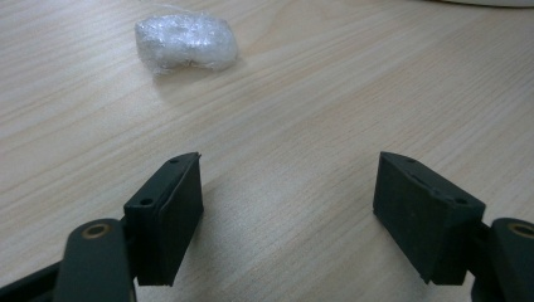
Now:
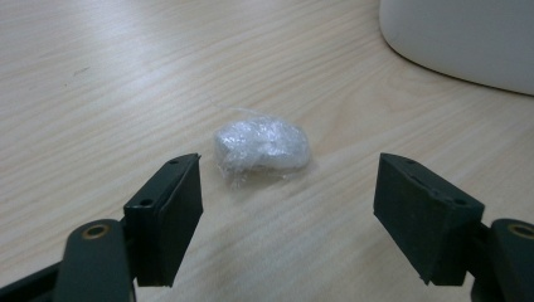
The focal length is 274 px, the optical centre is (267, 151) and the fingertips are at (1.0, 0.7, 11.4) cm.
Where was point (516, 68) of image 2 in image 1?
out of view
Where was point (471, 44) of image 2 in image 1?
out of view
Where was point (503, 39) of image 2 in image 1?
out of view
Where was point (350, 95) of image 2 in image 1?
[287, 4]
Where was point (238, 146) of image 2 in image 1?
[158, 34]
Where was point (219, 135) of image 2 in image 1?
[141, 25]
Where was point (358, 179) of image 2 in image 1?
[284, 74]
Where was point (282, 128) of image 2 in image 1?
[206, 20]
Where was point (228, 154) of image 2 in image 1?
[148, 42]
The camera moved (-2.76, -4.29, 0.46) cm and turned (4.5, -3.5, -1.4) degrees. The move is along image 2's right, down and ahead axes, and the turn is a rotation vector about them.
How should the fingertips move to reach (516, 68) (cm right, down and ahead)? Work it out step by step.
Same point in image 1: out of view, so can't triangulate
Depth by eye ≈ 15.5 cm
Right of the camera = (x − centre x) × depth ÷ focal length = (516 − 267) × 15.5 ÷ 274 = 14.1 cm
Down from the camera = (y − centre y) × depth ÷ focal length = (68 − 151) × 15.5 ÷ 274 = -4.7 cm
From the fingertips = (right, down, depth) − fingertips = (14.1, -4.7, 15.5) − (1.0, 0.7, 11.4) = (13.1, -5.4, 4.1) cm
Would the fingertips close on that exact spot? no
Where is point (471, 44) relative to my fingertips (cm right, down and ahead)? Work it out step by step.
Same point in image 1: out of view, so can't triangulate
Depth by eye ≈ 15.7 cm
Right of the camera = (x − centre x) × depth ÷ focal length = (471 − 267) × 15.7 ÷ 274 = 11.7 cm
Down from the camera = (y − centre y) × depth ÷ focal length = (44 − 151) × 15.7 ÷ 274 = -6.1 cm
From the fingertips = (right, down, depth) − fingertips = (11.7, -6.1, 15.7) − (1.0, 0.7, 11.4) = (10.7, -6.8, 4.3) cm
Would the fingertips close on that exact spot? no
